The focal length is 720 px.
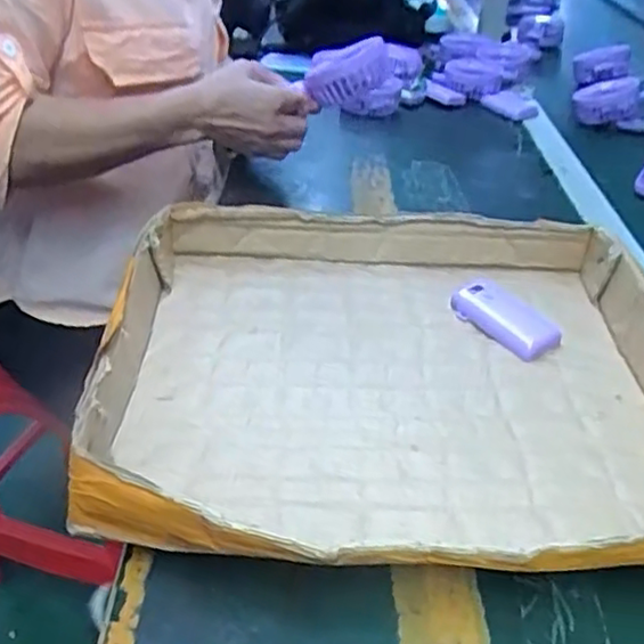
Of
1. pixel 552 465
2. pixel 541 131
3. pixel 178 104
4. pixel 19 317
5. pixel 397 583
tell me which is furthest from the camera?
pixel 541 131

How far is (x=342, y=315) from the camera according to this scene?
62.5cm

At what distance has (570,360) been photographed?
0.583m

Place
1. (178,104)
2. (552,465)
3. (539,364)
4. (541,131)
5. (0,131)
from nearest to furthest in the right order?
1. (552,465)
2. (539,364)
3. (0,131)
4. (178,104)
5. (541,131)

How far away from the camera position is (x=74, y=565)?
3.772ft

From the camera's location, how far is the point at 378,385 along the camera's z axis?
1.797ft

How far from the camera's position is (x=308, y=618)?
39.0cm

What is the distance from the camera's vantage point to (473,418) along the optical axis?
1.690ft

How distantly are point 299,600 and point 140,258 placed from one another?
32.7 cm

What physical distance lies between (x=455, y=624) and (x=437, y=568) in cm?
3.5

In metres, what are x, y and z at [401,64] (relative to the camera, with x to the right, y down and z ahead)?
(0.133, -0.425, 1.215)

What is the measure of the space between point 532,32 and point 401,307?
116.1 centimetres

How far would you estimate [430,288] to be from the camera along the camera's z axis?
66.0 centimetres

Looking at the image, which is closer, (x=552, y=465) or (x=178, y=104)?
(x=552, y=465)

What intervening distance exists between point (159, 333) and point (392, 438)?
216 mm

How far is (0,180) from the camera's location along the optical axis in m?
0.672

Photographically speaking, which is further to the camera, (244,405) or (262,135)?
(262,135)

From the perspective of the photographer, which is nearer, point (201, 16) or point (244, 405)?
point (244, 405)

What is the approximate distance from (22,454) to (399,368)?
88.5cm

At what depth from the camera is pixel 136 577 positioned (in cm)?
40.2

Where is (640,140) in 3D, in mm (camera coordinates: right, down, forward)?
(478, -272, 1096)

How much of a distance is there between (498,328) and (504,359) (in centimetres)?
3.5

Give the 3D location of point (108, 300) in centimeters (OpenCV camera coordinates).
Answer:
(-25.4, -2.5, 86.7)
